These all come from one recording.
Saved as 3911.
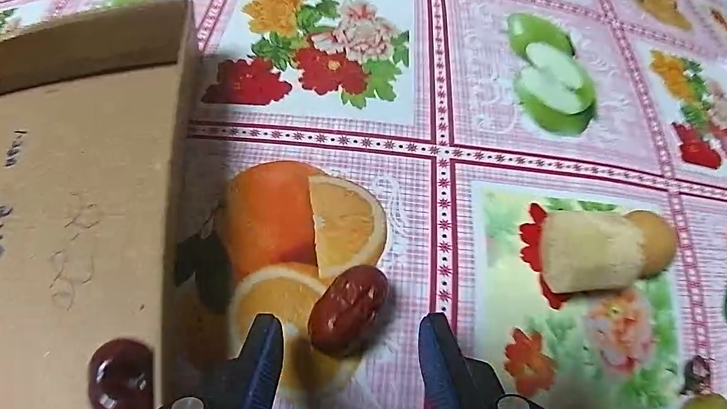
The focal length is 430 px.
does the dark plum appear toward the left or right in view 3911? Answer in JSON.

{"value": "left"}

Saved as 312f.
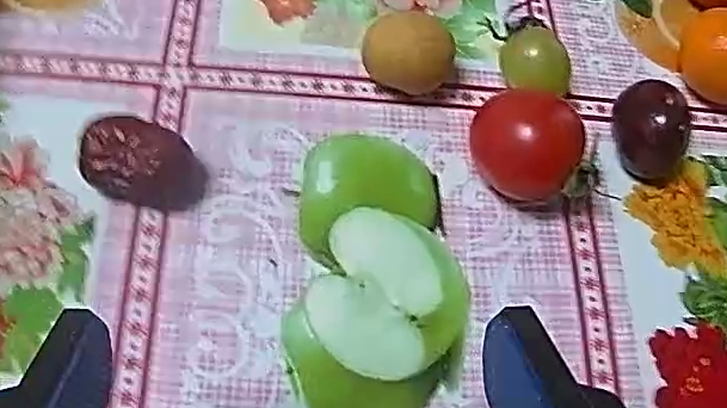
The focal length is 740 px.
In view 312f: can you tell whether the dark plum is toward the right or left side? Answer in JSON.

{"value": "right"}

